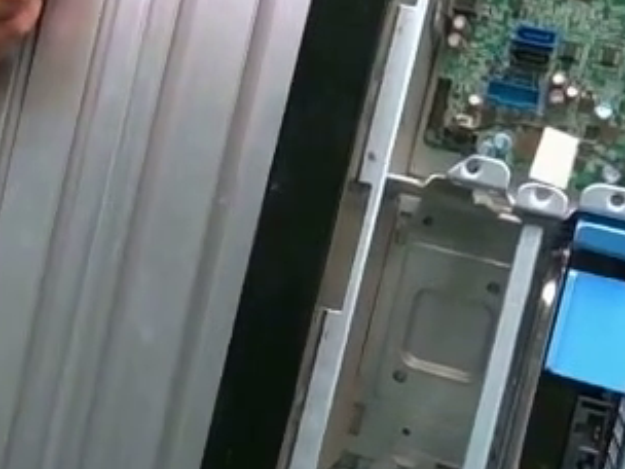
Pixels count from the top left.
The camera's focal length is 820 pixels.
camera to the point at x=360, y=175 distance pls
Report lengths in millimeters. Roughly 201 millimeters.
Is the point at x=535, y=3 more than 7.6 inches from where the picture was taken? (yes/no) Yes.
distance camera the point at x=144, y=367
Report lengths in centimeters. Roughly 41.0 centimeters.
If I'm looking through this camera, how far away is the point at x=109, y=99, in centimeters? Roughly 41.6 centimeters.
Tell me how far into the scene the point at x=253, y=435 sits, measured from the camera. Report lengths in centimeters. Roughly 20.2 centimeters.
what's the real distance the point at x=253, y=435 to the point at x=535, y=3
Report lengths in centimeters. Roughly 22.9 centimeters.
